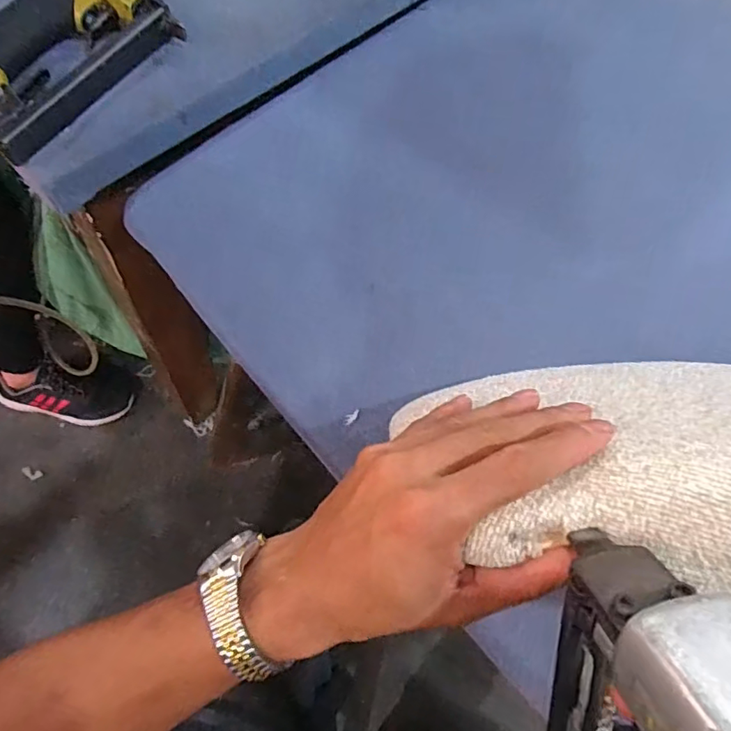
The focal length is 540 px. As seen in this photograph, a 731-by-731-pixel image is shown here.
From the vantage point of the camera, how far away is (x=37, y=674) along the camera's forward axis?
0.800 feet

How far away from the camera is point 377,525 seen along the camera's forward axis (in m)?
0.218

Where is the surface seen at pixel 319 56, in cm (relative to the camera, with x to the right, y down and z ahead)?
(-4.5, -28.9, 51.0)

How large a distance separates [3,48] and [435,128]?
36.3cm

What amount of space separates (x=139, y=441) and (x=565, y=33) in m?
0.984

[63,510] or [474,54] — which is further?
[63,510]

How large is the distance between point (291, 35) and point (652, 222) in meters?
0.363

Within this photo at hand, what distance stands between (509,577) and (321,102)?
0.437 meters

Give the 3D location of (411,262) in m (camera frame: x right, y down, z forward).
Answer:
(0.036, -0.086, 0.460)

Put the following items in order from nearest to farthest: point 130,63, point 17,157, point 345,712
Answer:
point 17,157, point 130,63, point 345,712

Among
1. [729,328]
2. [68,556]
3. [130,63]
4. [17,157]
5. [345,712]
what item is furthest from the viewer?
[68,556]

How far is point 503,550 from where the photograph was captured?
22.0 centimetres

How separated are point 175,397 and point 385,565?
985mm

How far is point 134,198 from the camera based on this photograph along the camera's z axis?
436 millimetres

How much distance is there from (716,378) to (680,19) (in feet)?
1.455

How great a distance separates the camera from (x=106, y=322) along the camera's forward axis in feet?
2.734

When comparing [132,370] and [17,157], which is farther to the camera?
[132,370]

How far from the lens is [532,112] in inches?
21.71

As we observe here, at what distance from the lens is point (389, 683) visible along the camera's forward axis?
0.979 meters

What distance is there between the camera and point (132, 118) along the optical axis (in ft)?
1.389

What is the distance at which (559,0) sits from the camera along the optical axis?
59.5 centimetres

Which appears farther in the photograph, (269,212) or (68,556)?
(68,556)

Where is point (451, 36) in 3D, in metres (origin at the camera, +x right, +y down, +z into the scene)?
(0.084, -0.331, 0.562)
